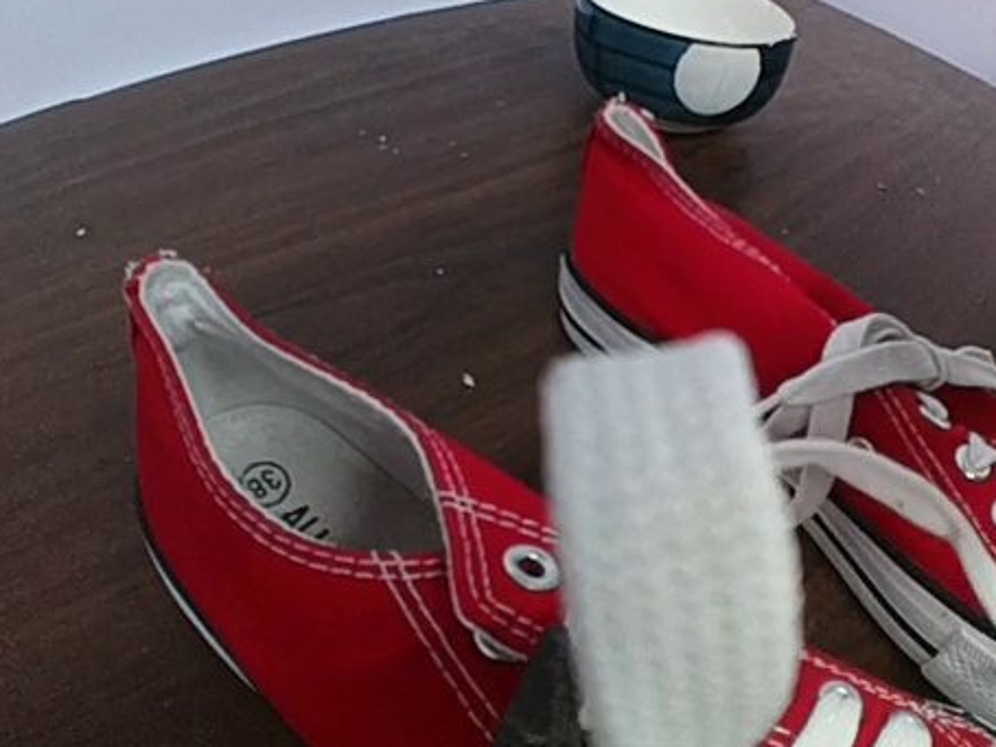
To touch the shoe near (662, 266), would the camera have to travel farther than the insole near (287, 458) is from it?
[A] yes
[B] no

A

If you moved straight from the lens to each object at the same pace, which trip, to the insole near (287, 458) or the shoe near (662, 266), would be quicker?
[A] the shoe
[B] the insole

B

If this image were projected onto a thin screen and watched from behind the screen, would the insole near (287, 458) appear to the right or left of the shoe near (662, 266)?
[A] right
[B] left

A

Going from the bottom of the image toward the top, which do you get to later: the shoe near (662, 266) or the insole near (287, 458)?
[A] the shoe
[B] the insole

A

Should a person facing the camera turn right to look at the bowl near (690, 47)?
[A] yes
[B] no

B

